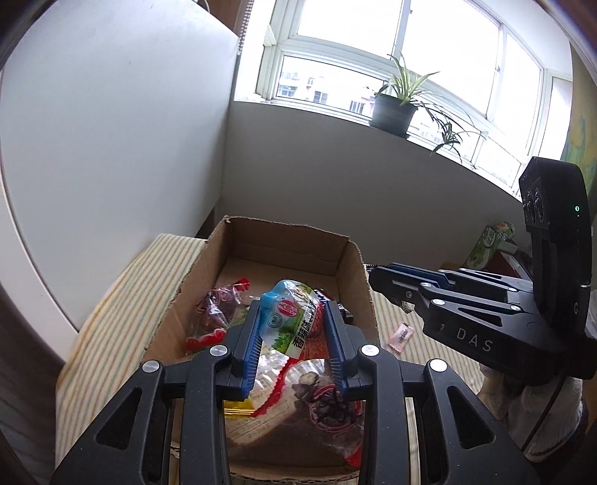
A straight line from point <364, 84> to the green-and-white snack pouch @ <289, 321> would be 148 cm long.
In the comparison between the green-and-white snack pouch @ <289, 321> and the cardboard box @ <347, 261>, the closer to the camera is the green-and-white snack pouch.
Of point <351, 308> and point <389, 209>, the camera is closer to point <351, 308>.
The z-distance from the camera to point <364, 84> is 108 cm.
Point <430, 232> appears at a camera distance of 78 cm.
